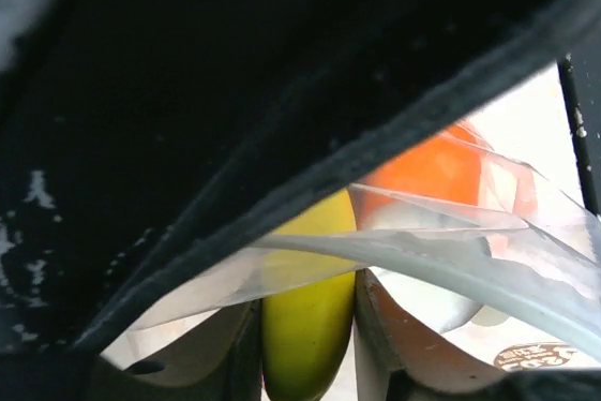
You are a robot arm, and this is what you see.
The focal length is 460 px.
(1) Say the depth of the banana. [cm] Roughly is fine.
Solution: 12 cm
